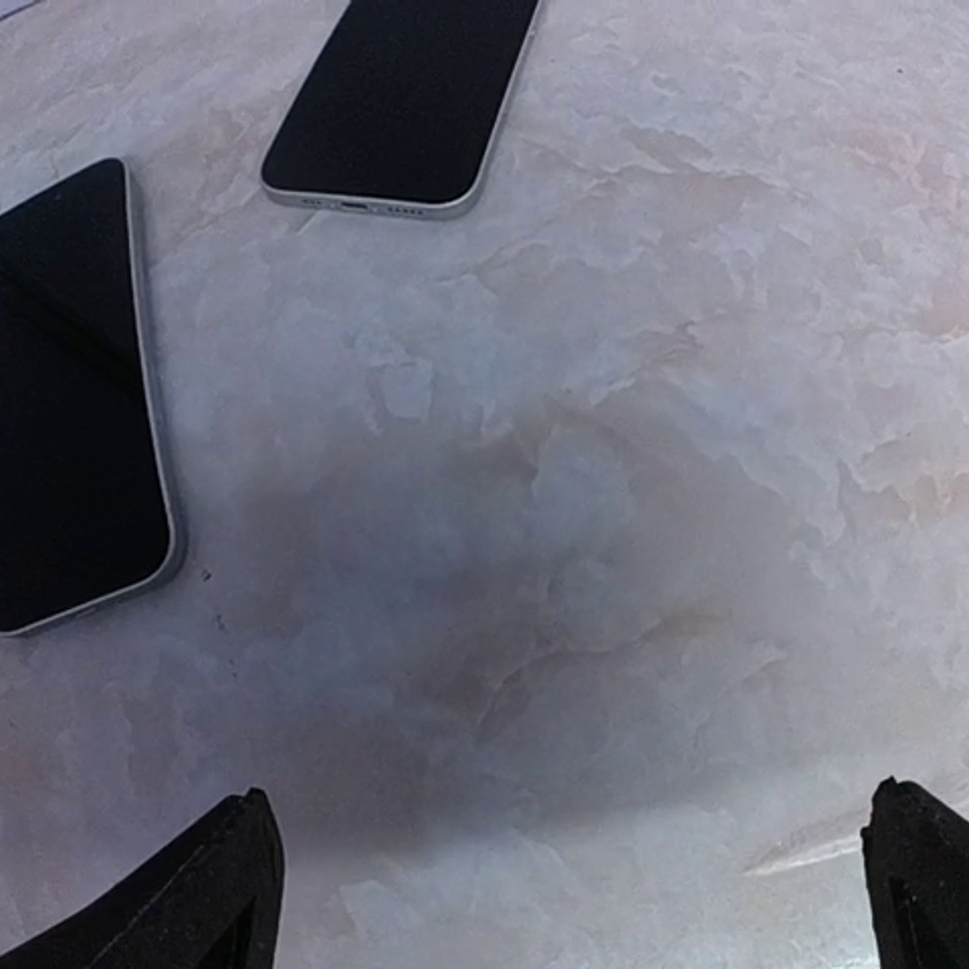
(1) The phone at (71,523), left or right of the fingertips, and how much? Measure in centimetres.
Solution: left: 13
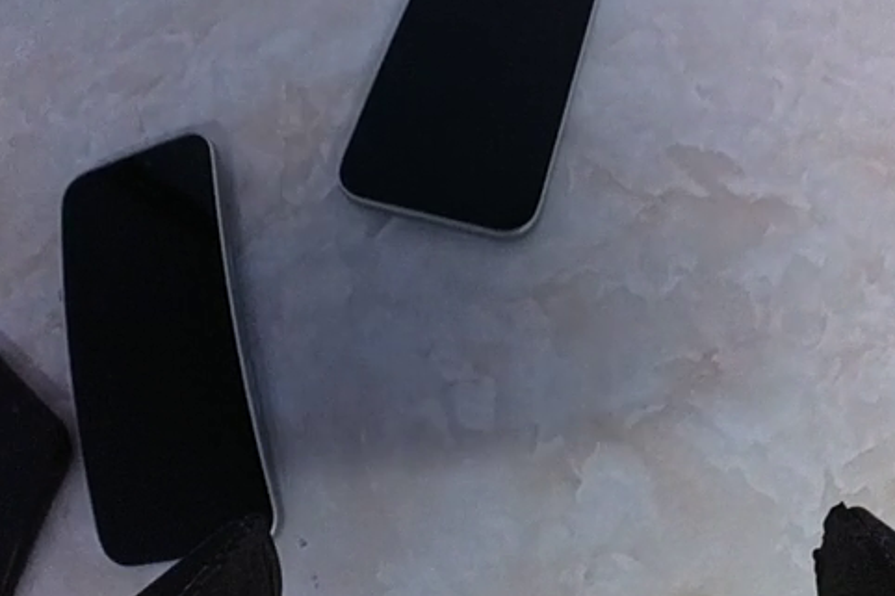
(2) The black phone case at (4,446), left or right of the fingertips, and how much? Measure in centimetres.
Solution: left: 20
